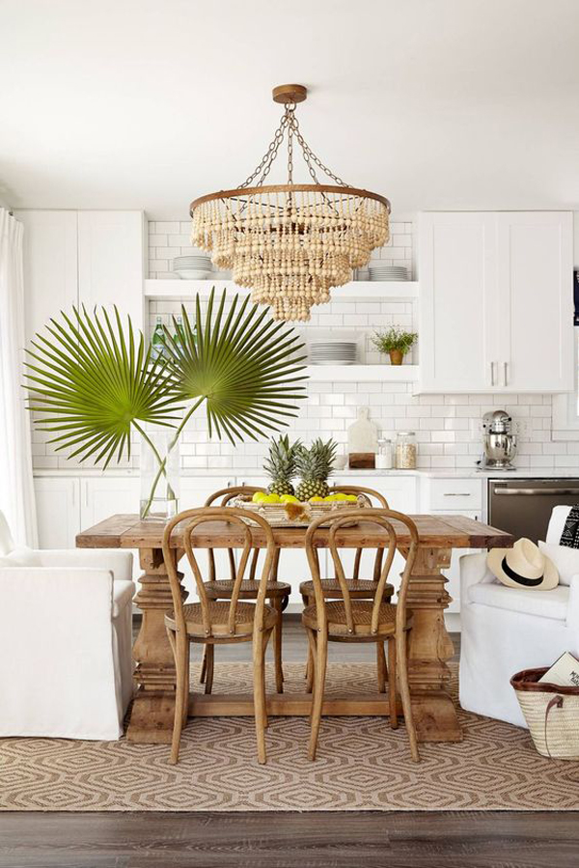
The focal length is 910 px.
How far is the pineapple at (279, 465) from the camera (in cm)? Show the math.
Opposite edges: (286, 434), (278, 494)
Actual span ≈ 26.9 cm
Apparent span = √((286 - 278)² + (494 - 434)²) = 61 px
Distance from the camera = focal length × actual span / apparent span = 910 × 26.9 / 61 = 401.3 cm
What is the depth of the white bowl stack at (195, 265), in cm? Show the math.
Opposite edges: (172, 267), (212, 267)
Actual span ≈ 28.6 cm
Apparent span = 212 - 172 = 40 px
Distance from the camera = focal length × actual span / apparent span = 910 × 28.6 / 40 = 650.6 cm
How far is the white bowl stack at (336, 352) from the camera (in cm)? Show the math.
Opposite edges: (308, 352), (357, 352)
Actual span ≈ 35.6 cm
Apparent span = 357 - 308 = 49 px
Distance from the camera = focal length × actual span / apparent span = 910 × 35.6 / 49 = 661.1 cm
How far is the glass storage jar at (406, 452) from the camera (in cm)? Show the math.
Opposite edges: (406, 431), (406, 470)
Actual span ≈ 28.4 cm
Apparent span = 470 - 431 = 39 px
Distance from the camera = focal length × actual span / apparent span = 910 × 28.4 / 39 = 662.7 cm
